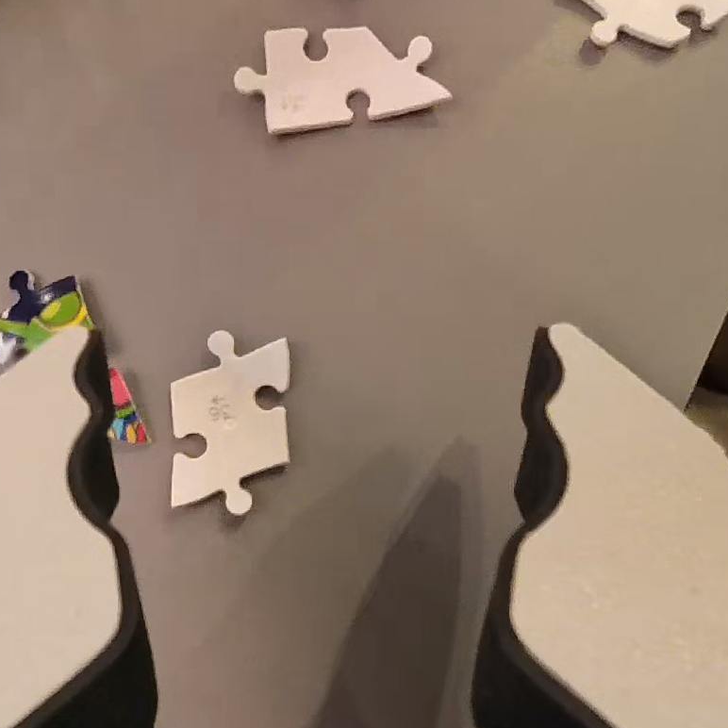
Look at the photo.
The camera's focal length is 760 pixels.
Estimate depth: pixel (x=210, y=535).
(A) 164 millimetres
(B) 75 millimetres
A
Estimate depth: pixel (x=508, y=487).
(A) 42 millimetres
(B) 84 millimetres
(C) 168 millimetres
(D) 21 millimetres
C
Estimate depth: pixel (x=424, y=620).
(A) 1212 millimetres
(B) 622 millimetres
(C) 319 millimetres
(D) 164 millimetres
D
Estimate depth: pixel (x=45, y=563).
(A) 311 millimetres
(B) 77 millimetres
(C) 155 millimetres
B
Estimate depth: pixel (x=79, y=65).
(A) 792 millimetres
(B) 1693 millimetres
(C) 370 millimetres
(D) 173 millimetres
D
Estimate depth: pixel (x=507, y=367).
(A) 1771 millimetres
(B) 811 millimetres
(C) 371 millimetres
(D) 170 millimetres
D
